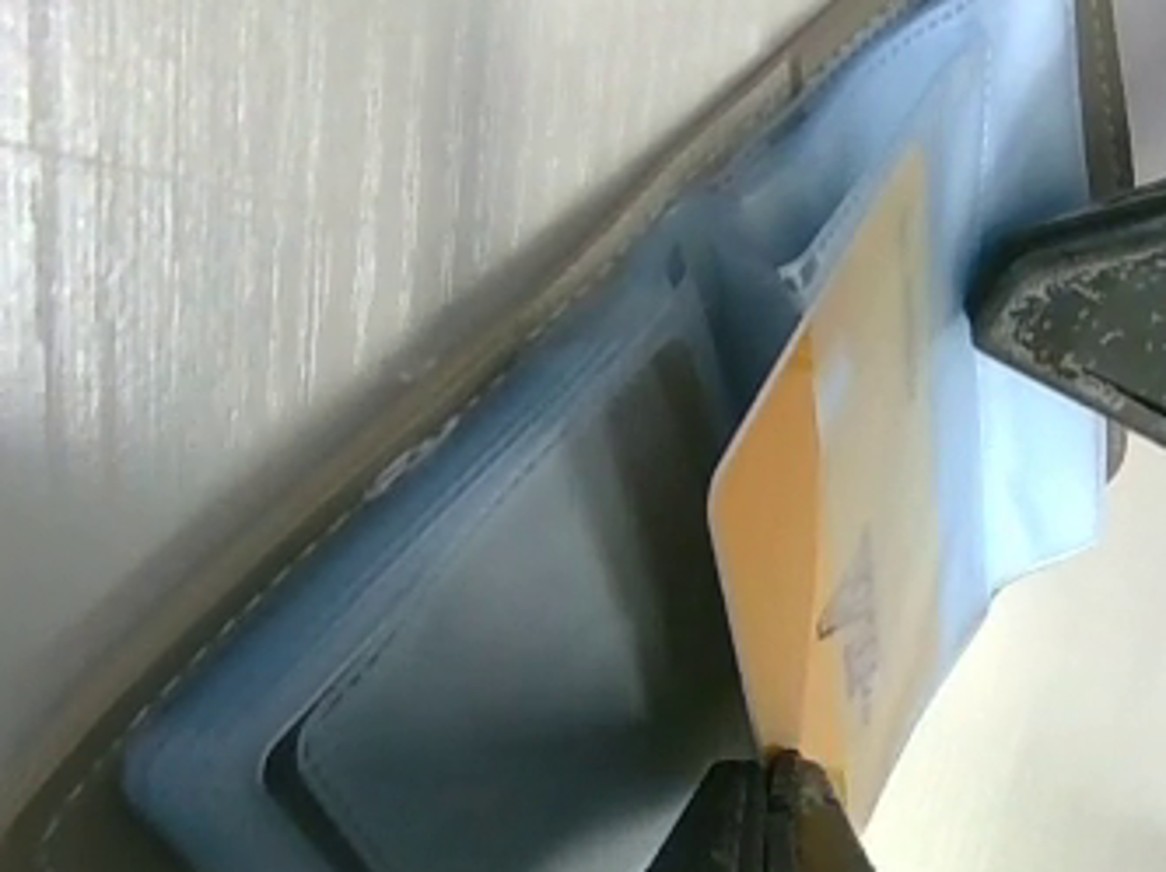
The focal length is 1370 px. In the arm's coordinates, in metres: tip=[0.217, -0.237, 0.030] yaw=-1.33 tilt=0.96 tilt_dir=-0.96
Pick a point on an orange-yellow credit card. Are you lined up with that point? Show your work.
Orange-yellow credit card: at (849, 530)
Where the gripper would land if lowered straight down: (673, 748)
Offset right in the picture ~ 0.021 m
Offset up in the picture ~ 0.022 m
Picture right, in the arm's axes = (cos(yaw), sin(yaw)) = (cos(-1.33), sin(-1.33)) = (0.238, -0.971)
Picture up, in the arm's axes = (-sin(yaw), cos(yaw)) = (0.971, 0.238)
Move = offset right * picture right + offset up * picture up = 0.021 * (0.238, -0.971) + 0.022 * (0.971, 0.238) = (0.026, -0.015) m
New position = tip + move = (0.217, -0.237) + (0.026, -0.015) = (0.243, -0.252) m
Length of the move = sqrt(0.026**2 + (-0.015)**2) = 0.030 m
Lined up (within 0.02 m)? 0.030 >= 0.02, so no
